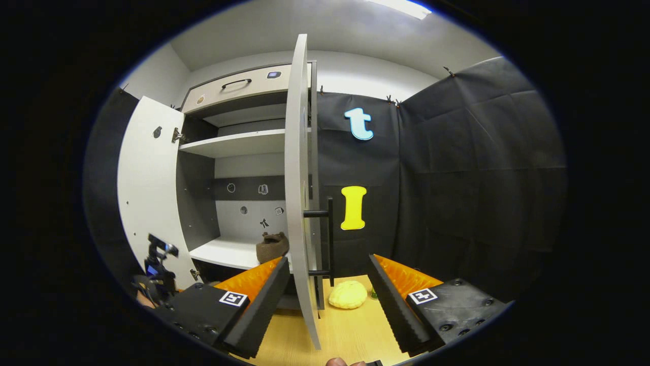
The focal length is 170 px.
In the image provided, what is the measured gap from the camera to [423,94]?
793 millimetres

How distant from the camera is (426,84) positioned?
122.5cm

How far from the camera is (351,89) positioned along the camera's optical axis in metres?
1.125

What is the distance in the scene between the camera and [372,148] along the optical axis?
1105 millimetres

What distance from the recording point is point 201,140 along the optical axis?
52.9cm

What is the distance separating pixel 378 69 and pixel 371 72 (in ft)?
0.411

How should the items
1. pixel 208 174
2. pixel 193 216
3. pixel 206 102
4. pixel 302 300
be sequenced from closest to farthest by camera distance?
pixel 302 300 < pixel 206 102 < pixel 193 216 < pixel 208 174

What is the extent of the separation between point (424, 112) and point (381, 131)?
0.378m

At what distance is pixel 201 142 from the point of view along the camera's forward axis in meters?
0.401

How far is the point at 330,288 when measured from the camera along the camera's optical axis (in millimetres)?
715

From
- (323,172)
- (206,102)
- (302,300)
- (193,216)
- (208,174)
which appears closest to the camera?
(302,300)

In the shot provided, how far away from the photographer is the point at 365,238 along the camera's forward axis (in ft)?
3.626

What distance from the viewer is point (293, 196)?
0.161 m

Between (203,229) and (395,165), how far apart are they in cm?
126.5

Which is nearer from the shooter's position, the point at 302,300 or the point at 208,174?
the point at 302,300

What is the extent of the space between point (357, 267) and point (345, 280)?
32.6cm

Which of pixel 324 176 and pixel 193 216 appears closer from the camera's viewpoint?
pixel 193 216

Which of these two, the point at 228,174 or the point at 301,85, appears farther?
the point at 228,174

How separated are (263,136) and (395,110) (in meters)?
1.186

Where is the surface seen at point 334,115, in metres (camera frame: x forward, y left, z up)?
(1.071, -0.056, 0.584)

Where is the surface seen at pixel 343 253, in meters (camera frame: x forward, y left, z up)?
(1.083, -0.118, -0.541)

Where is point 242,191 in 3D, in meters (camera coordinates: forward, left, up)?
(0.691, 0.392, -0.024)

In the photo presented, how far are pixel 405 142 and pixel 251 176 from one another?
105.3 cm
